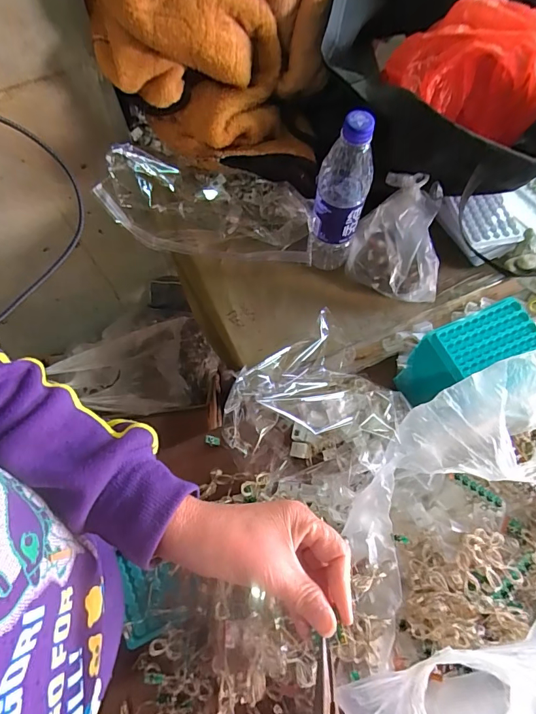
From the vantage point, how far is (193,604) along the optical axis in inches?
17.70

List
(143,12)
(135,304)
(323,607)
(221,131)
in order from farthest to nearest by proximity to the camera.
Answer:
1. (135,304)
2. (221,131)
3. (143,12)
4. (323,607)

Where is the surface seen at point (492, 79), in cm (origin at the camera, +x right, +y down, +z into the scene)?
(29.8, -36.8, 55.3)

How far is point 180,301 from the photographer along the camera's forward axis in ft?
3.384

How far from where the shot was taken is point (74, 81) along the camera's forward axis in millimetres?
589

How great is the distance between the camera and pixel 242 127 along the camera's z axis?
59.7 cm

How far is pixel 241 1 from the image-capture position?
539mm

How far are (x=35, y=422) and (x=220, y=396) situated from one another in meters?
0.777

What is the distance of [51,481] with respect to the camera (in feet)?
0.851

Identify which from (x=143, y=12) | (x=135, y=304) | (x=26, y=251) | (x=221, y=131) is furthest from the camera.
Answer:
(x=135, y=304)

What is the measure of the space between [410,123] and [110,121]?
44.5 cm

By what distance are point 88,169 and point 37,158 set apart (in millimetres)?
78

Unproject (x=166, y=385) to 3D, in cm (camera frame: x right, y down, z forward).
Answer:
(-18.8, 5.4, 76.4)

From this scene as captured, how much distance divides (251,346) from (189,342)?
386 millimetres

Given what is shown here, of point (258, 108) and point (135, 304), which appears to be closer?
point (258, 108)

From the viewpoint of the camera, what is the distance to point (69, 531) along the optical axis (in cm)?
27.0

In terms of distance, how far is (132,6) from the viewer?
0.483 meters

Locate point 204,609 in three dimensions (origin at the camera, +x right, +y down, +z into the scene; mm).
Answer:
(-69, 278, 445)

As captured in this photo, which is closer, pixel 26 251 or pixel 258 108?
pixel 258 108

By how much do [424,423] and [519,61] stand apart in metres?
0.471

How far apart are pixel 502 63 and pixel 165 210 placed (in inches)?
18.36

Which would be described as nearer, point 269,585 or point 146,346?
point 269,585

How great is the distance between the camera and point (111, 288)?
95.4cm
